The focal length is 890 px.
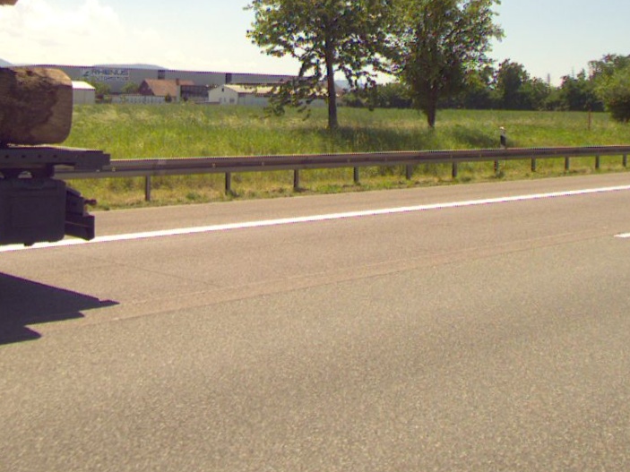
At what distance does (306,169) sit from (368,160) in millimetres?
2227

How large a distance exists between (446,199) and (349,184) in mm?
2641

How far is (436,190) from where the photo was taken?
61.6 ft

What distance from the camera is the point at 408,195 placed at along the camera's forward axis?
17260 mm

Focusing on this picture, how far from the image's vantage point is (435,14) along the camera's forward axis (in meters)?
33.8

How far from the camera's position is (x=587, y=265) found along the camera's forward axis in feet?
31.5

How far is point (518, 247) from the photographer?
10664mm

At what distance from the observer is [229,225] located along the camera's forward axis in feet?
39.5

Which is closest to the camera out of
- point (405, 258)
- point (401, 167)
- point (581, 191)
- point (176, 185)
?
point (405, 258)

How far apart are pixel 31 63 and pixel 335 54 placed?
72.7 ft

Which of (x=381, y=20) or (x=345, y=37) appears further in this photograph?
(x=345, y=37)

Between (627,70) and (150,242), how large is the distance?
41.4 metres

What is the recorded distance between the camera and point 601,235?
39.4ft

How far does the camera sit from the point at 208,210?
1386 centimetres

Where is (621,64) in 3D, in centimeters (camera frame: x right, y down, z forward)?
(1546, -856, 4756)

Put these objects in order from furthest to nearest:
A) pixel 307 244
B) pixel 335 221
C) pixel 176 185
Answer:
1. pixel 176 185
2. pixel 335 221
3. pixel 307 244

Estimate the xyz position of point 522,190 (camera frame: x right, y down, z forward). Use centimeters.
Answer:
(413, -94, 1897)

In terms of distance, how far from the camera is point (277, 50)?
2772 cm

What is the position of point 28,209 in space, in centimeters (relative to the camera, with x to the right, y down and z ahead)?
(-245, -20, 740)

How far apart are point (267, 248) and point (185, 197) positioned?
5.87 m

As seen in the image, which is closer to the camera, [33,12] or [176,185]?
[33,12]

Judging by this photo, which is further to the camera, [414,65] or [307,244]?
[414,65]

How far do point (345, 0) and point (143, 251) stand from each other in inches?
683
